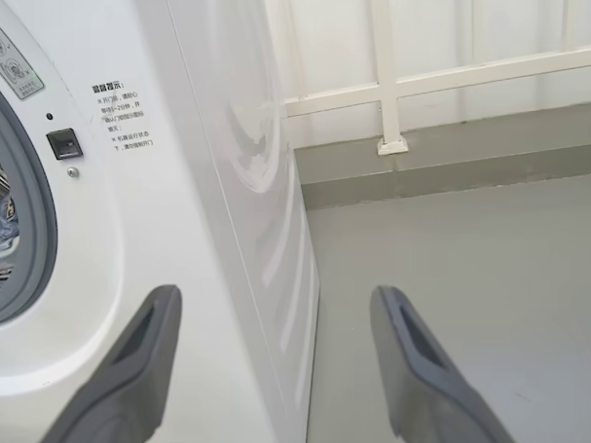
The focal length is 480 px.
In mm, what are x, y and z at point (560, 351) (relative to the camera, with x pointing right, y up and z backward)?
(348, -172, -656)

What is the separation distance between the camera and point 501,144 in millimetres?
1123

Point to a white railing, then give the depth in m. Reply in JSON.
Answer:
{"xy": [513, 67], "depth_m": 1.039}

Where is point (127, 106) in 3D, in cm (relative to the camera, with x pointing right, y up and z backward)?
(-11.0, 7.5, -30.4)

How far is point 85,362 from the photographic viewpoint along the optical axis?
432 millimetres

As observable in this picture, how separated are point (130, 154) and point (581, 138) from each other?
3.479 ft

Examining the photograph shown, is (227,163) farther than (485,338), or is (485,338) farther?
(485,338)

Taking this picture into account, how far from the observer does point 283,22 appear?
98.1 centimetres

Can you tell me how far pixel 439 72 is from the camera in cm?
104.1

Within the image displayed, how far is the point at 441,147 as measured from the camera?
3.820ft

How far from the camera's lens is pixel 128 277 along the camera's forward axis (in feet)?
1.23

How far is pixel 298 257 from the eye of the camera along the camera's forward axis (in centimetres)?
65.8

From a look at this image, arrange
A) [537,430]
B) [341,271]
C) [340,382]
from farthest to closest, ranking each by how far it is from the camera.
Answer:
[341,271], [340,382], [537,430]

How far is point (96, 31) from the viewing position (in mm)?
282

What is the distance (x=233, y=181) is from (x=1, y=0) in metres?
0.21

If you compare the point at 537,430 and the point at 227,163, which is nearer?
the point at 227,163

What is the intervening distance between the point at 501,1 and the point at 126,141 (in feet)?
3.17

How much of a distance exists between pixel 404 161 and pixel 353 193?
0.460 ft
